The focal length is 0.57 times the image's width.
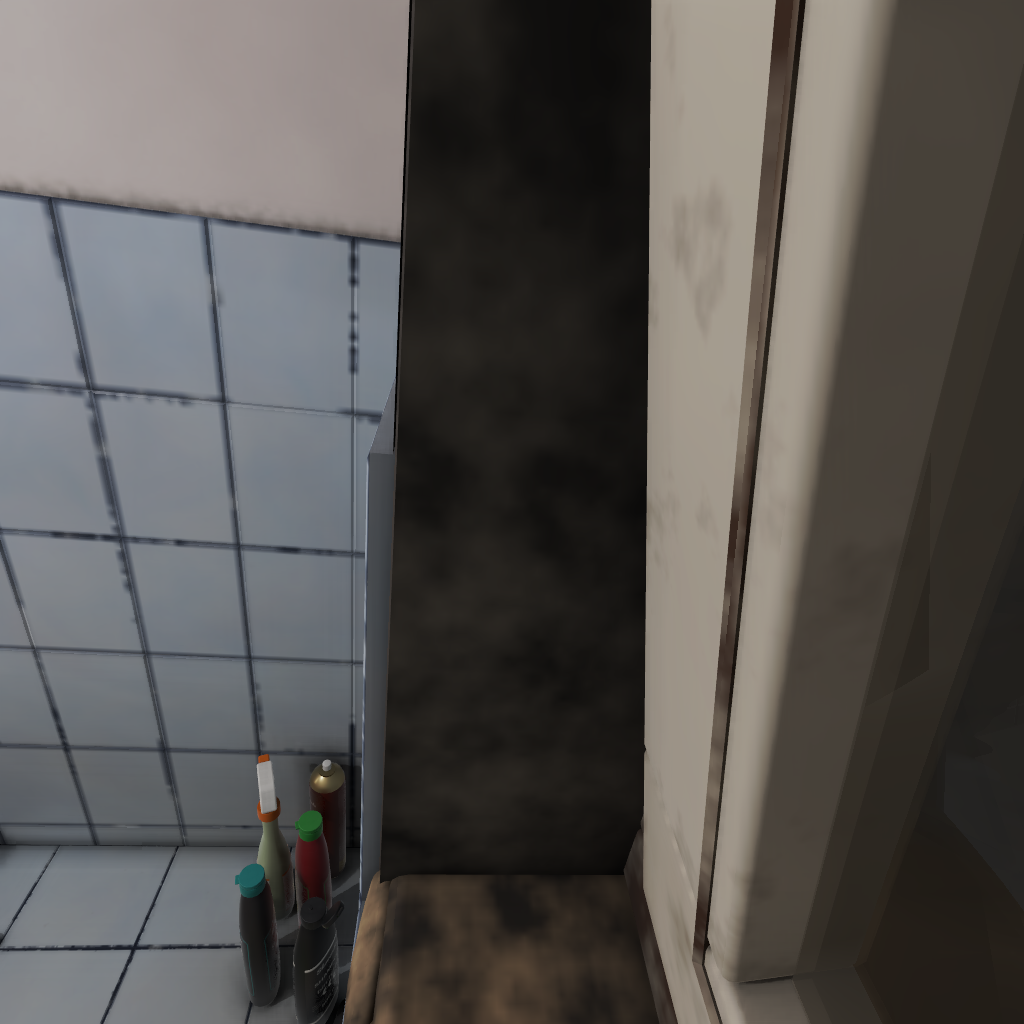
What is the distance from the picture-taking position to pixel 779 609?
74 millimetres

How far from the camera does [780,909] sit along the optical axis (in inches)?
4.14

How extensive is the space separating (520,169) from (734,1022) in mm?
171

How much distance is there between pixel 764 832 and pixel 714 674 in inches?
0.97

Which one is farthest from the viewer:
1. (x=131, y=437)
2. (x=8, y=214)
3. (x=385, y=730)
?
(x=131, y=437)

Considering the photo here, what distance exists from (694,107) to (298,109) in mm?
661

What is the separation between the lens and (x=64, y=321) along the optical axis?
26.05 inches

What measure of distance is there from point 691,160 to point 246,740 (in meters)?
1.098

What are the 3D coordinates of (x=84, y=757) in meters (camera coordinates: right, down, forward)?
(-0.694, 0.399, 0.977)

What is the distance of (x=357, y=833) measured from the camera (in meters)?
1.118

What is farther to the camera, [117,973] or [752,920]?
[117,973]

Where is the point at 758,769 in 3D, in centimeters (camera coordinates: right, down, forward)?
(3.6, 3.7, 8.8)

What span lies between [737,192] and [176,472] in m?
0.819

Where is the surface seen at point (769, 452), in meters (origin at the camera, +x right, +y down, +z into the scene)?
(0.029, -0.007, 0.069)

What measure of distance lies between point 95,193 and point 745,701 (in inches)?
30.80

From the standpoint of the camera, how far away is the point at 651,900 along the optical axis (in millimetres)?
187

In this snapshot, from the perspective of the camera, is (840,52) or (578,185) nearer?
(840,52)

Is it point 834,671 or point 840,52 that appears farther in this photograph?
point 834,671

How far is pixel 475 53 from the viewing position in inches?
4.42

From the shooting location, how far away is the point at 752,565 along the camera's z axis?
78 mm

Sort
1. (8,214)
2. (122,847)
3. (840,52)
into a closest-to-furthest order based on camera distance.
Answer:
(840,52), (8,214), (122,847)

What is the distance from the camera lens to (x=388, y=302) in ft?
2.220

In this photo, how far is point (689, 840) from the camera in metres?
0.129
